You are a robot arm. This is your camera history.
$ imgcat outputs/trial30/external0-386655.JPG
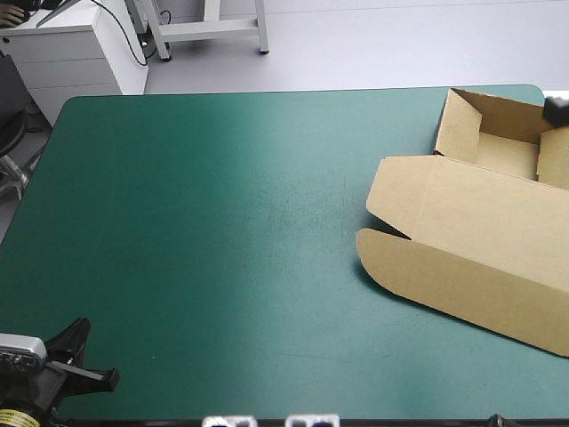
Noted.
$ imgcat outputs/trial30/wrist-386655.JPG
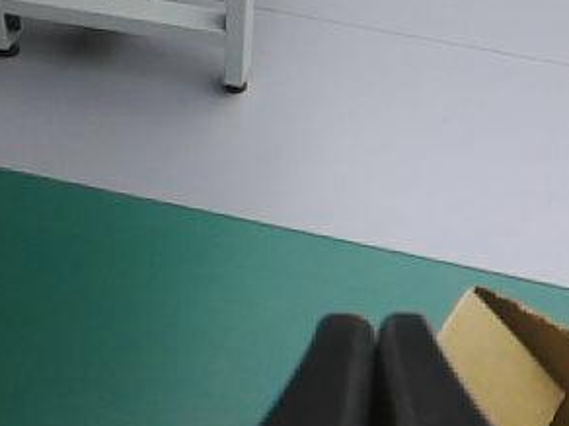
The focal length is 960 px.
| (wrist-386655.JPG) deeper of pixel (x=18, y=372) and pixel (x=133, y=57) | pixel (x=133, y=57) |
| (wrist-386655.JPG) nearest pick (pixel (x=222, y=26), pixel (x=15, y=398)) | pixel (x=15, y=398) |
